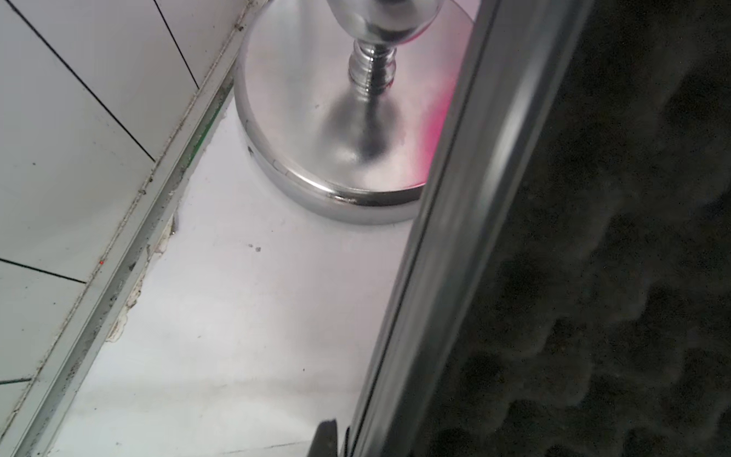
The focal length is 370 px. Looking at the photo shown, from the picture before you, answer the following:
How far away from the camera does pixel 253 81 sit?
0.665 feet

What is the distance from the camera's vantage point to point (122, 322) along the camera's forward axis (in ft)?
0.579

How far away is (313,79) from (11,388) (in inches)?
8.41

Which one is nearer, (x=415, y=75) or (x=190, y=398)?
(x=190, y=398)

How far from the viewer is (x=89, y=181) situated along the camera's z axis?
0.180 meters

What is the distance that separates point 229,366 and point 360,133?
0.426ft

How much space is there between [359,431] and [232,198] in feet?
0.501

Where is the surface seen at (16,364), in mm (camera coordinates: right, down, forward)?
(-171, 62, 168)

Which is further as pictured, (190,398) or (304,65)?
(304,65)

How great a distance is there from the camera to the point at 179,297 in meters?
0.183

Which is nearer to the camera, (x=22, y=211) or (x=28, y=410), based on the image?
(x=22, y=211)

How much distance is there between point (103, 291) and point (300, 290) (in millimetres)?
110

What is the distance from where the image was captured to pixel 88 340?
18.2 cm

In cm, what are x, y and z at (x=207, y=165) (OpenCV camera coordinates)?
(-9.0, -3.3, 20.4)

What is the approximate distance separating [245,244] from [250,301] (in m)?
0.029

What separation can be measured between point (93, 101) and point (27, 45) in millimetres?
37

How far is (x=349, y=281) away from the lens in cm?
19.4

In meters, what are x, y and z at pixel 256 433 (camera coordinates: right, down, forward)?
(-0.051, 0.090, 0.168)

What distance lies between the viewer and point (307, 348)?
18.1 cm

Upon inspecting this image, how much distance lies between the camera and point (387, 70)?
0.195 m

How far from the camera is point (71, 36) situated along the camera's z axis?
15.0 cm
